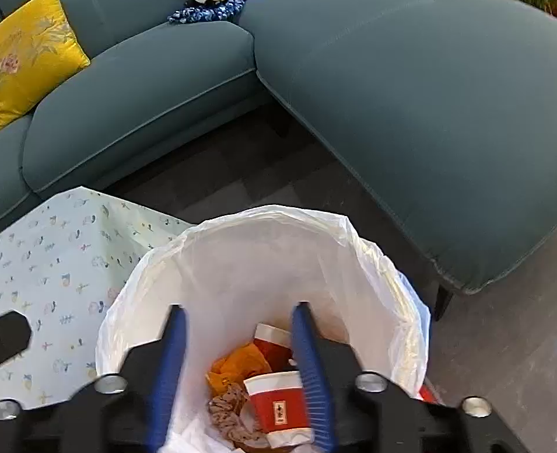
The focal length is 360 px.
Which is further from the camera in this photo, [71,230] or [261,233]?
[71,230]

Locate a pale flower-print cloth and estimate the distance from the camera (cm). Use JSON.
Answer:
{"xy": [49, 255], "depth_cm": 41.5}

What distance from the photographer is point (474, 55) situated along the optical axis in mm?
518

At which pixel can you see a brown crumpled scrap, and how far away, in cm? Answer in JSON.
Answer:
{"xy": [230, 408], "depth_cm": 39.5}

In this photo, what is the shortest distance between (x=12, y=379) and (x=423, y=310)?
1.428 feet

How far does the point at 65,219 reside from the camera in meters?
0.46

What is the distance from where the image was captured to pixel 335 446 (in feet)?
0.22

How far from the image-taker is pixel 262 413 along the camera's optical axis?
14.31 inches

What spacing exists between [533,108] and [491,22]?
0.29 meters

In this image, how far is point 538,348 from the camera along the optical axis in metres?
0.58

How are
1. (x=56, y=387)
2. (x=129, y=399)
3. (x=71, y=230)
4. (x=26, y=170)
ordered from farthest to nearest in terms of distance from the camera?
(x=26, y=170) → (x=71, y=230) → (x=56, y=387) → (x=129, y=399)

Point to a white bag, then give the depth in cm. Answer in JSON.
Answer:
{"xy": [266, 243], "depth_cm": 36.1}

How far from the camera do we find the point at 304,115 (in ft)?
2.24

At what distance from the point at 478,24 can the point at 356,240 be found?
61.4 cm

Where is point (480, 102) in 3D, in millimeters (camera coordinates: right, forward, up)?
(304, 456, 181)

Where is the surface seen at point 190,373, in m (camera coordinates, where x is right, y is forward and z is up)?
(-0.099, 0.389, -0.171)

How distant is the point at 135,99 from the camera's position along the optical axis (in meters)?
0.80

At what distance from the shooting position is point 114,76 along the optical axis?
844 millimetres

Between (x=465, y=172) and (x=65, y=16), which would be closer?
(x=465, y=172)
